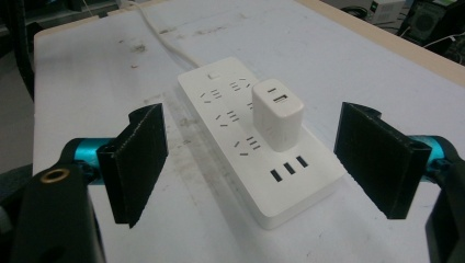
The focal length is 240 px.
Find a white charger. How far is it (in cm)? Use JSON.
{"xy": [278, 106], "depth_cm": 19.3}
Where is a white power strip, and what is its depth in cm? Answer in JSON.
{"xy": [286, 179], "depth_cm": 20.4}
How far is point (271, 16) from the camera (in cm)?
46.6
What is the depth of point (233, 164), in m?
0.22
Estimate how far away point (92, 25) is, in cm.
49.4
